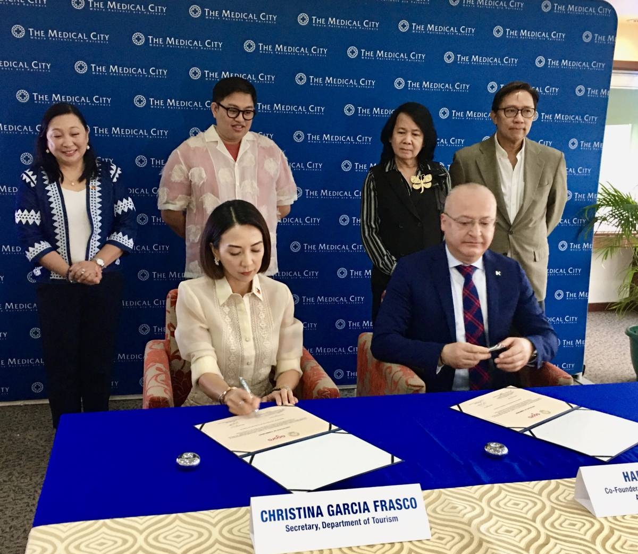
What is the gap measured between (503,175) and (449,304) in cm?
146

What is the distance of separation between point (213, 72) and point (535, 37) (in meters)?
2.07

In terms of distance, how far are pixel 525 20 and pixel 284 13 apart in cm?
156

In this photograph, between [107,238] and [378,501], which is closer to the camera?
[378,501]

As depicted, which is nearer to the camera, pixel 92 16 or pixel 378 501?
pixel 378 501

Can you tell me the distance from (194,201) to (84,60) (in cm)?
108

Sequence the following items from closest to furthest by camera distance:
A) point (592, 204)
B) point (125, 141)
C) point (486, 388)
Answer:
point (486, 388) < point (125, 141) < point (592, 204)

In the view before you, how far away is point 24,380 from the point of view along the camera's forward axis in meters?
3.69

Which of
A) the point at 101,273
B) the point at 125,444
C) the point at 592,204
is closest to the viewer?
the point at 125,444

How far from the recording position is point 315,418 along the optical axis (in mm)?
1497

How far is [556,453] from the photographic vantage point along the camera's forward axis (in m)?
1.33

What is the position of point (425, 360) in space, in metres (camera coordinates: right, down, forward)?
(0.34, 0.27, 1.99)

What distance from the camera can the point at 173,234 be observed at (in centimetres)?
371

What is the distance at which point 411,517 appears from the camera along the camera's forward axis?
41.8 inches

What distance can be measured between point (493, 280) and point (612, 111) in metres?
4.80

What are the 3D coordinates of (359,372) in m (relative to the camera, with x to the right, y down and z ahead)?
(0.16, 0.38, 2.43)

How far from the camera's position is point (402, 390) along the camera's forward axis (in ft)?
6.47

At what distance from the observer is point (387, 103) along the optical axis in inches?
152

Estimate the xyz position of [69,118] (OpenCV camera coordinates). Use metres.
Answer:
(-1.15, -0.73, 2.85)

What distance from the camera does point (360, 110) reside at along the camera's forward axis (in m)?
3.82

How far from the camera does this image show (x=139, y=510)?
1092 mm

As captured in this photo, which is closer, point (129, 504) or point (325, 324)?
point (129, 504)

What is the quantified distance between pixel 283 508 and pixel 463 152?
2658mm
